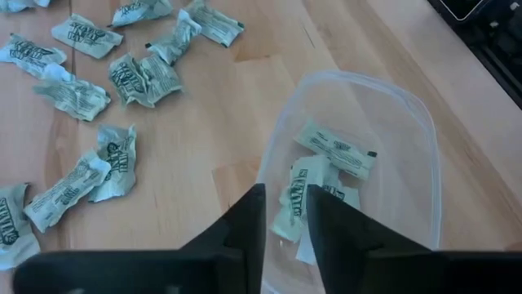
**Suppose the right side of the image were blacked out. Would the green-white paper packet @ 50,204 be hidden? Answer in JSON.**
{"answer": "no"}

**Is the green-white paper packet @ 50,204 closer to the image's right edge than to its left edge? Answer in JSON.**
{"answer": "no"}

